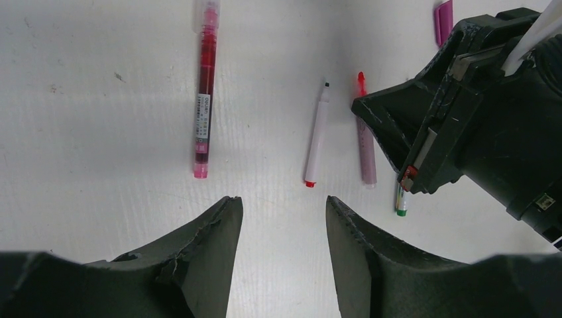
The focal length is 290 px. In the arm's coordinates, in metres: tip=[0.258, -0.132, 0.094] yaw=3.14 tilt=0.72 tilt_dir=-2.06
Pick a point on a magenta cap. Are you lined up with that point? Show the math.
Magenta cap: pixel (443, 18)
Spot straight below the gripper: (243, 161)
Gap right in the picture ≈ 0.189 m
Gap up in the picture ≈ 0.115 m
Picture right, in the arm's axes = (cos(yaw), sin(yaw)) = (cos(3.14), sin(3.14)) = (-1.000, 0.002)
Picture up, in the arm's axes = (-sin(yaw), cos(yaw)) = (-0.002, -1.000)
Move = gap right × picture right + gap up × picture up = 0.189 × (-1.000, 0.002) + 0.115 × (-0.002, -1.000) = (-0.189, -0.115) m
New position = tip + move = (0.258, -0.132) + (-0.189, -0.115) = (0.069, -0.247) m
Length of the move = √((-0.189)² + (-0.115)²) = 0.221 m
Lined up (within 0.02 m)? 0.221 ≥ 0.02, so no
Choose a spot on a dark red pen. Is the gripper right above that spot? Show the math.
Dark red pen: pixel (205, 99)
Spot straight below the gripper: (243, 161)
Gap right in the picture ≈ -0.027 m
Gap up in the picture ≈ 0.048 m
Picture right, in the arm's axes = (cos(yaw), sin(yaw)) = (cos(3.14), sin(3.14)) = (-1.000, 0.002)
Picture up, in the arm's axes = (-sin(yaw), cos(yaw)) = (-0.002, -1.000)
Move = gap right × picture right + gap up × picture up = -0.027 × (-1.000, 0.002) + 0.048 × (-0.002, -1.000) = (0.027, -0.048) m
New position = tip + move = (0.258, -0.132) + (0.027, -0.048) = (0.285, -0.180) m
Length of the move = √(0.027² + (-0.048)²) = 0.055 m
Lined up (within 0.02 m)? 0.055 ≥ 0.02, so no
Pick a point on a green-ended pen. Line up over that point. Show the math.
Green-ended pen: pixel (401, 203)
Spot straight below the gripper: (243, 161)
Gap right in the picture ≈ 0.160 m
Gap up in the picture ≈ -0.059 m
Picture right, in the arm's axes = (cos(yaw), sin(yaw)) = (cos(3.14), sin(3.14)) = (-1.000, 0.002)
Picture up, in the arm's axes = (-sin(yaw), cos(yaw)) = (-0.002, -1.000)
Move = gap right × picture right + gap up × picture up = 0.160 × (-1.000, 0.002) + (-0.059) × (-0.002, -1.000) = (-0.160, 0.059) m
New position = tip + move = (0.258, -0.132) + (-0.160, 0.059) = (0.098, -0.073) m
Length of the move = √((-0.160)² + 0.059²) = 0.171 m
Lined up to begin with (within 0.02 m)? 0.171 ≥ 0.02, so no
